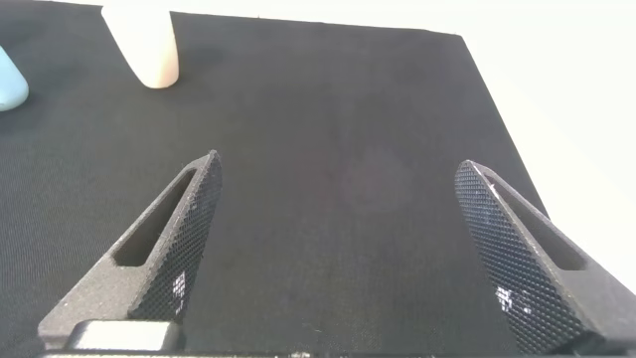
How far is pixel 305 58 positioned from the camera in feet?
1.805

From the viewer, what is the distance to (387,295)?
28.9cm

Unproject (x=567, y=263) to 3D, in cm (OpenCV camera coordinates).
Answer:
(6.5, 2.1, 8.3)

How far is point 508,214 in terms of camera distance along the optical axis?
9.4cm

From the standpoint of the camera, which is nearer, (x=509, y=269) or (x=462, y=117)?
(x=509, y=269)

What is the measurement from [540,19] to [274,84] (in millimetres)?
477

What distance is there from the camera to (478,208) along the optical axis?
0.112 m

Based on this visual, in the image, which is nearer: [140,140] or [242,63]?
[140,140]

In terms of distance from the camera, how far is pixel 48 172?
360 millimetres

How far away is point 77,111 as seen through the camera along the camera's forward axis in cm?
43.1

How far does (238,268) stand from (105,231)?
0.140 metres

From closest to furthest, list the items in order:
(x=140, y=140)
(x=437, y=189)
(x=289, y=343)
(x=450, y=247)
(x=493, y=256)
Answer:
(x=493, y=256)
(x=289, y=343)
(x=450, y=247)
(x=437, y=189)
(x=140, y=140)

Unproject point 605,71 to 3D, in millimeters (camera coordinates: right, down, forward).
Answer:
(454, -174, 500)

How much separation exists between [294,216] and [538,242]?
26.5cm

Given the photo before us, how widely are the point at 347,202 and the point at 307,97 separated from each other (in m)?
0.197

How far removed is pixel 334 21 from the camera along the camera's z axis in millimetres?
656

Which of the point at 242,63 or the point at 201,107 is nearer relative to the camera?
the point at 201,107

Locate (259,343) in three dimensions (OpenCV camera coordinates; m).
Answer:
(-0.045, 0.129, 0.258)

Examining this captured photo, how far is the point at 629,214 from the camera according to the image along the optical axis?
0.361m

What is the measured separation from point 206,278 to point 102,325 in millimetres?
240

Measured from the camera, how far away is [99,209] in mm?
331

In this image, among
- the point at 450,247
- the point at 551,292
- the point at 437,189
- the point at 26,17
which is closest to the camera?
the point at 551,292
